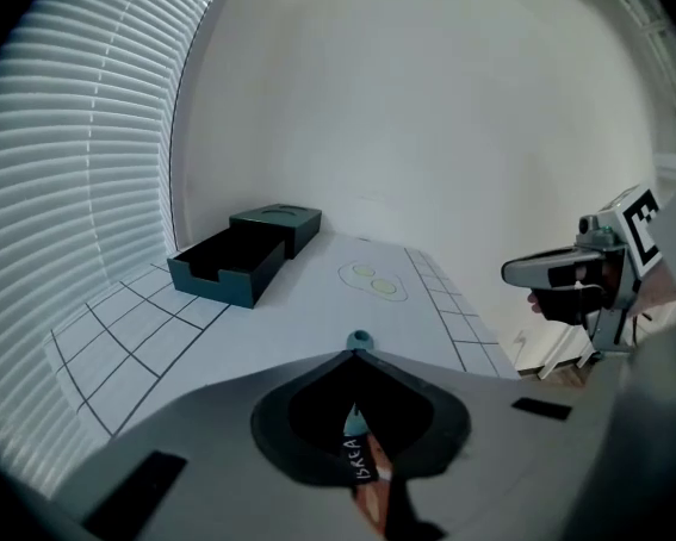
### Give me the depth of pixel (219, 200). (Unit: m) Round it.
~0.40 m

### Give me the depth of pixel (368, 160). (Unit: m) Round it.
~0.46 m

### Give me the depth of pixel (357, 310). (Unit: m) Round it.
~0.25 m

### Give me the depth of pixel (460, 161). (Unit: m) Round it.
~0.42 m

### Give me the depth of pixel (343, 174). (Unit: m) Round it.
~0.48 m

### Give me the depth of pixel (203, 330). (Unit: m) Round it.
~0.17 m

